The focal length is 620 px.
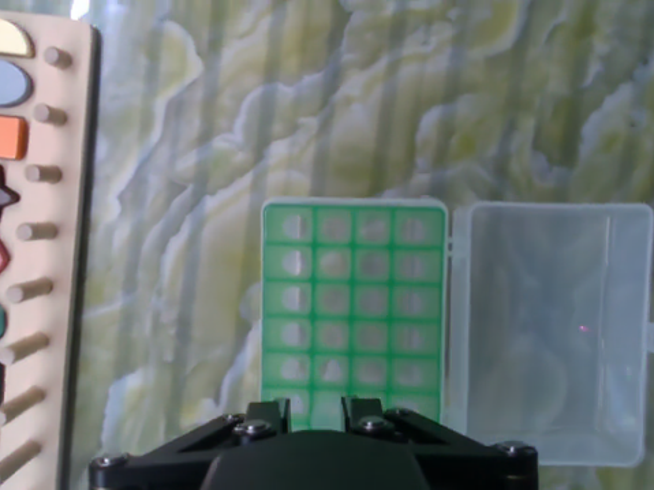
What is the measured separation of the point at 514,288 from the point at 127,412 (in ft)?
0.915

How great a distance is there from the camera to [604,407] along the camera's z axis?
417 mm

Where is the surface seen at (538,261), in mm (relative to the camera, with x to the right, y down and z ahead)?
(140, 11, 411)

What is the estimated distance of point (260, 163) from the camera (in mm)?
415

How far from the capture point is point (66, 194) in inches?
16.27

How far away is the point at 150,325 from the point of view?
427mm

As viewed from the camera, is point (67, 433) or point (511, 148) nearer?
point (511, 148)

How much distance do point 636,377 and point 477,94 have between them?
21.6 cm

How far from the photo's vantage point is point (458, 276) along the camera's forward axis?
1.342ft

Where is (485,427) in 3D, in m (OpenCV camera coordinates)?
(0.107, 0.124, 0.422)

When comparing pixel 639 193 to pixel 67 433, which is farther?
pixel 67 433

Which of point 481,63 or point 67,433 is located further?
point 67,433

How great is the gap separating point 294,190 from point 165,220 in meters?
0.090

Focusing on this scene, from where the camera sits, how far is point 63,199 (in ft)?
1.356

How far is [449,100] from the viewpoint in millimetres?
406

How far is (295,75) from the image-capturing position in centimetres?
40.9

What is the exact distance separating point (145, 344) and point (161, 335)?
0.044 feet

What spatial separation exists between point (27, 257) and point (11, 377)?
84 mm

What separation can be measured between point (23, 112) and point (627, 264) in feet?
1.352

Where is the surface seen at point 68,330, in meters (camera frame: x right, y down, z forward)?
(-0.176, 0.059, 0.422)

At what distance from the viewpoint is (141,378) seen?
1.412 ft
